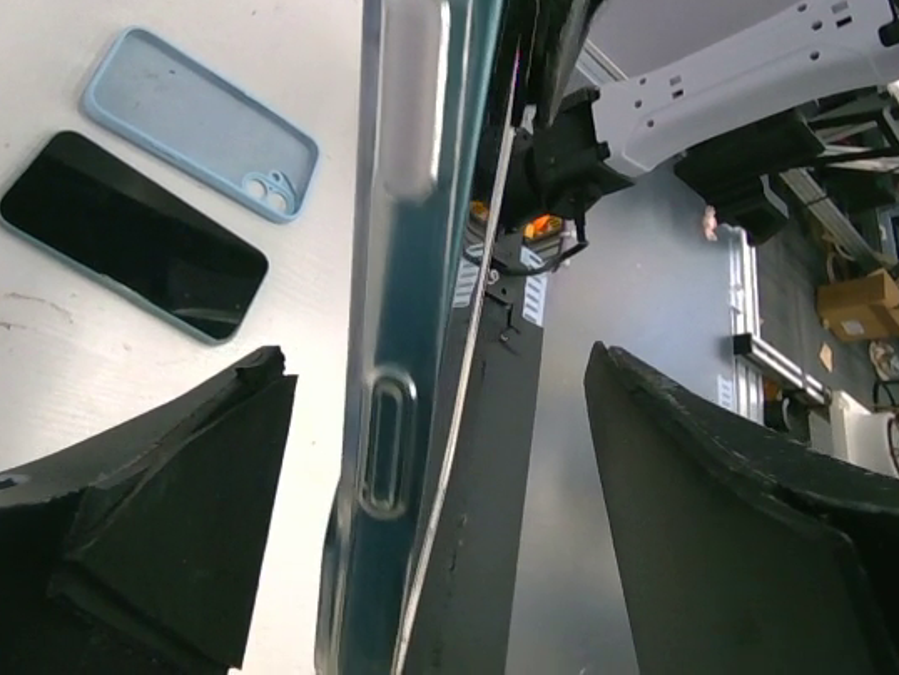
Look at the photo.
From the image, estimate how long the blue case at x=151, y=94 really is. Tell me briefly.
The real-world length of the blue case at x=151, y=94 comes to approximately 14.9 centimetres.

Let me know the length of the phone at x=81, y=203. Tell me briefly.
The longest visible dimension of the phone at x=81, y=203 is 14.4 centimetres.

